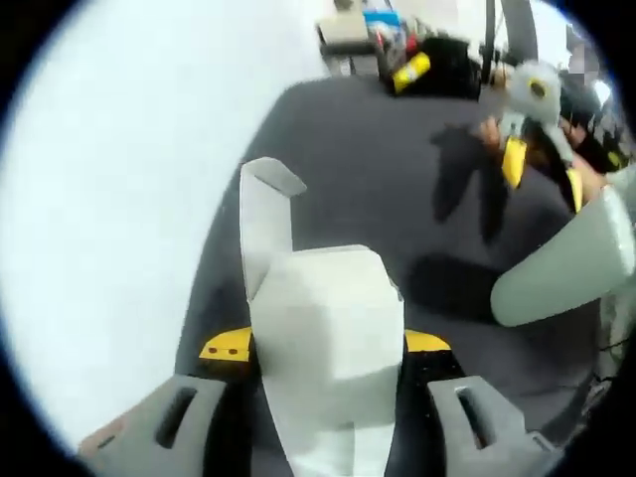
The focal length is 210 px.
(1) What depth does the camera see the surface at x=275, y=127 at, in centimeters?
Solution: 37.7 cm
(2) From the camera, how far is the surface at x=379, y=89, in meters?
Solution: 0.368 m
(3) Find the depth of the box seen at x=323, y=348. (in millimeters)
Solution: 81 mm
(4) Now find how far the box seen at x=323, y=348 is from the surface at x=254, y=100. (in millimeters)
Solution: 471 mm
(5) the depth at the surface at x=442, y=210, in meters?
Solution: 0.226 m
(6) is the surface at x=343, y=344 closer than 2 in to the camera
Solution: No
